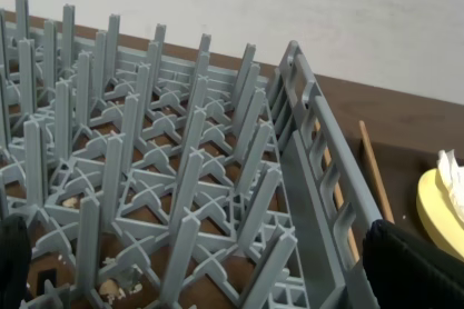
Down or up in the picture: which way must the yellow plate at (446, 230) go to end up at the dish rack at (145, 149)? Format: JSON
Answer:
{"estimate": "up"}
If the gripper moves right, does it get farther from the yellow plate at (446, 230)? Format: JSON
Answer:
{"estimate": false}
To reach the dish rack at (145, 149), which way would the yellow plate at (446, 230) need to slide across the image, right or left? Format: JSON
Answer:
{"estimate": "left"}
